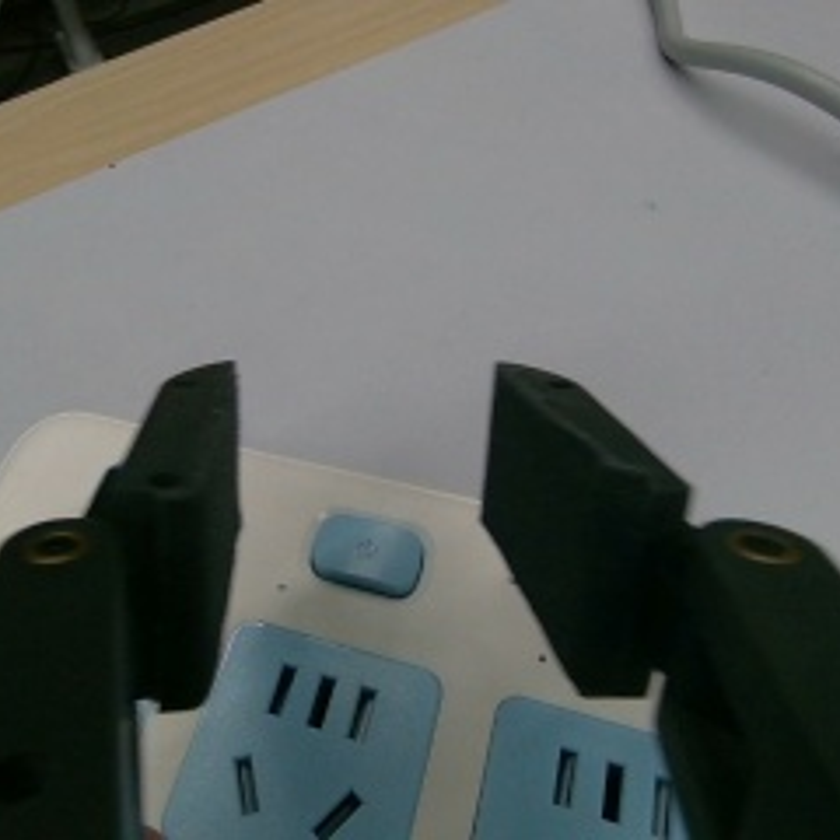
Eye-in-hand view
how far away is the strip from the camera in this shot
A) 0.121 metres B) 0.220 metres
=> A)
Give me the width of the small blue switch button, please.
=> 0.013 metres
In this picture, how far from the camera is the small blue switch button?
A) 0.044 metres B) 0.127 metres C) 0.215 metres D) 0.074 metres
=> B)
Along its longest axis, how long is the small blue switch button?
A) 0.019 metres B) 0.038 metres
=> A)
